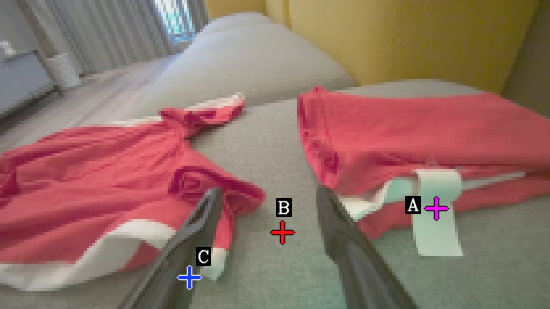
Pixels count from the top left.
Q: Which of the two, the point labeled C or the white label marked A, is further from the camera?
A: The white label marked A is further away.
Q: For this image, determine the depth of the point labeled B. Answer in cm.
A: It's about 15.3 centimetres away.
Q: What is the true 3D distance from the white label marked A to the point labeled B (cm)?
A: Roughly 9.7 centimetres.
